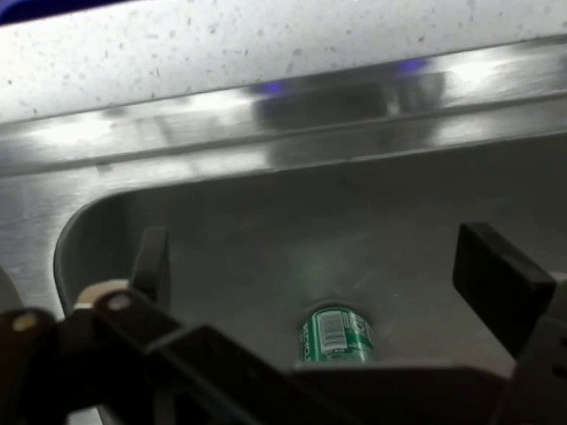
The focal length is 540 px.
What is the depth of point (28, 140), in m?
0.240
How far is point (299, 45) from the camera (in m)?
0.206
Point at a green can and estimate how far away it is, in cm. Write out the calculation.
Pixel: (335, 331)
Edge pixels: (300, 334), (371, 334)
Size in pixels = 371 − 300 = 71 px
True size ≈ 5.0 cm
Distance from the camera = focal length × true size ÷ size in pixels = 540 × 5.0 ÷ 71 = 38.0 cm
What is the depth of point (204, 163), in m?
0.236
